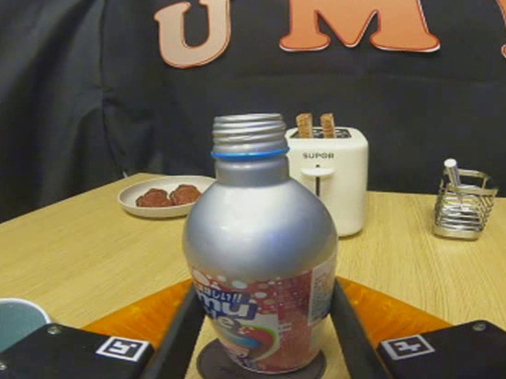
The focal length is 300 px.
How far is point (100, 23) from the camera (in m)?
0.793
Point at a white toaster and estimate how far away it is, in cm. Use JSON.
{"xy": [326, 160], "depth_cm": 38.4}
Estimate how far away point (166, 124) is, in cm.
90.2
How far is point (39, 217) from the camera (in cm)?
50.7
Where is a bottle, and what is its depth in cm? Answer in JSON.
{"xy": [261, 230], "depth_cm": 10.4}
